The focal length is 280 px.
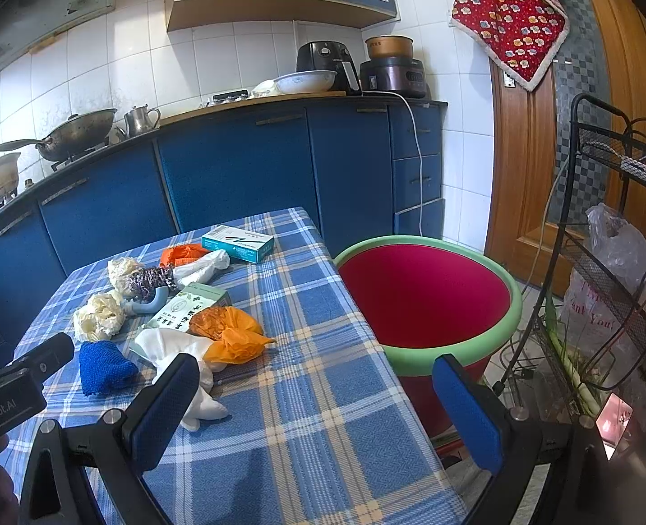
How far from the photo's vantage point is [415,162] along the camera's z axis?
1146 millimetres

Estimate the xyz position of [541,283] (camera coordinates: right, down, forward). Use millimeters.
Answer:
(999, 83, 973)

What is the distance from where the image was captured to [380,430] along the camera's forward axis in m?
0.143

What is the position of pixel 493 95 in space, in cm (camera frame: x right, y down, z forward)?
(72.3, -71.8, 85.1)

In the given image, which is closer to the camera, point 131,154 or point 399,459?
point 399,459

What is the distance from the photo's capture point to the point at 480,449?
0.059 metres

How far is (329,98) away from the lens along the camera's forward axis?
2.590 feet

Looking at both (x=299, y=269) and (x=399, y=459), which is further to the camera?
(x=299, y=269)

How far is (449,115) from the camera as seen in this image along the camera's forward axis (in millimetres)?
1116

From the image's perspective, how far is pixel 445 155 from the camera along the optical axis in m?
1.242

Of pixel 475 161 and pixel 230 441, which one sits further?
pixel 475 161

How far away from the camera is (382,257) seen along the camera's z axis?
1.365ft

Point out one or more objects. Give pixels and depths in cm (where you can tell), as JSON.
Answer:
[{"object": "white bag", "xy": [177, 347]}, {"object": "black wire rack", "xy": [613, 295]}, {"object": "wooden door", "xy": [529, 167], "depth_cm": 85.4}]

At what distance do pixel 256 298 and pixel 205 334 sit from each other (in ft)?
0.283

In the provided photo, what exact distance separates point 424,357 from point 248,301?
181 mm

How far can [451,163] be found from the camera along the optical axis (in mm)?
1233

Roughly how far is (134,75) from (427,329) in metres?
1.373

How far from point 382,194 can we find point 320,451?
107.2cm
